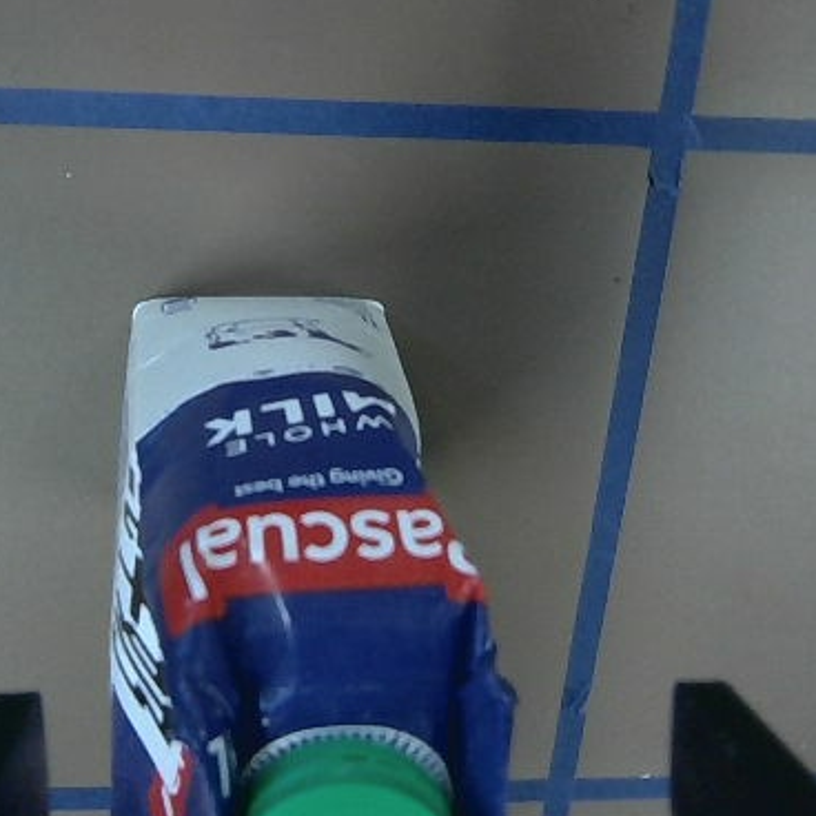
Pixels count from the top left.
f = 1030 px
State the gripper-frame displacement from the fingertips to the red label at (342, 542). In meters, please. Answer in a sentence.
Move the gripper 0.002 meters to the left, 0.029 meters up and 0.004 meters back.
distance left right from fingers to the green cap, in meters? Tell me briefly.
From here, 0.004 meters to the left.
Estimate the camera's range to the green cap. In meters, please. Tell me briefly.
0.134 meters, roughly.
